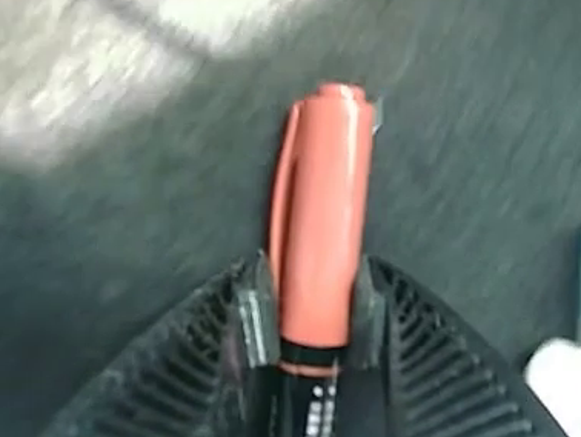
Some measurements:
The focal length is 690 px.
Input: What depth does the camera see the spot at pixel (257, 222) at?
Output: Approximately 5.4 inches.
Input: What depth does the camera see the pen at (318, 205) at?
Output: Approximately 4.9 inches.
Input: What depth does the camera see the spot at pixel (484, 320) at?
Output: Approximately 5.6 inches.
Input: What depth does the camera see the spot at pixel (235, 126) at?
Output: Approximately 5.3 inches.
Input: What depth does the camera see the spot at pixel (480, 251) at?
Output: Approximately 5.4 inches.
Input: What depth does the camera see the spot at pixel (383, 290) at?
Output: Approximately 4.8 inches.
